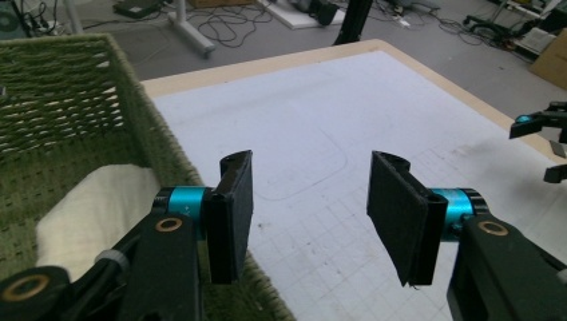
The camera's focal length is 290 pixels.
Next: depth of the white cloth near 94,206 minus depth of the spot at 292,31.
-2004 millimeters
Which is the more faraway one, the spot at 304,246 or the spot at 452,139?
the spot at 452,139
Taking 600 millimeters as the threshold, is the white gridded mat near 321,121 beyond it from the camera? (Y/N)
N
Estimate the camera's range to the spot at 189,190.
81 millimeters
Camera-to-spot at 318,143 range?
399 millimeters
